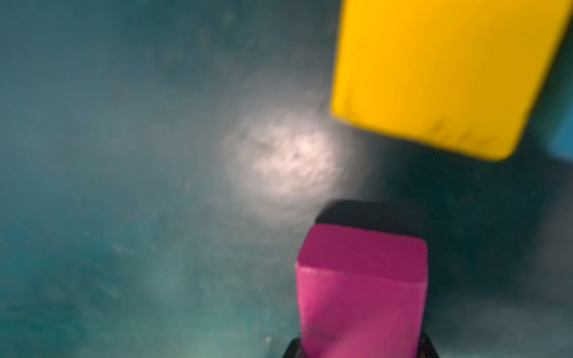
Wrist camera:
Input: Which lies at a shorter distance from the camera: the small flat magenta bar seen at x=361, y=294 or the spot at pixel x=168, y=267?
Output: the small flat magenta bar seen at x=361, y=294
Input: How far back from the lens is the spot at pixel x=377, y=285?
Output: about 6.7 cm
Input: Quick one: depth of the spot at pixel x=51, y=212?
Output: about 12.1 cm
Input: I need the actual distance from the small flat magenta bar seen at x=361, y=294 to the spot at pixel x=51, y=212, not the on-screen one.
Output: about 10.4 cm
Input: For the spot at pixel x=229, y=352 and the spot at pixel x=274, y=25, whose distance to the camera is larger?
Output: the spot at pixel x=229, y=352
Input: In this picture, how far from the camera is the spot at pixel x=145, y=205?
Output: about 10.4 cm
